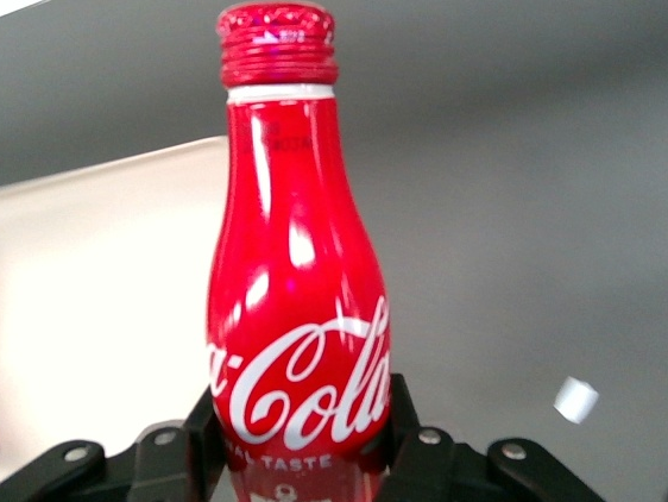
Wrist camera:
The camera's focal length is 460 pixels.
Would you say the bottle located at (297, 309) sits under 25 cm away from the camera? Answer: Yes
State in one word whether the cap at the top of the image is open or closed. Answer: closed
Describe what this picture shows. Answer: A red Coca-Cola bottle with white lettering stands between black gripper fingers, with a grey surface, a bright pale panel and a small white block-like shape behind it.
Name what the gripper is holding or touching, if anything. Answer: a red Coca-Cola bottle
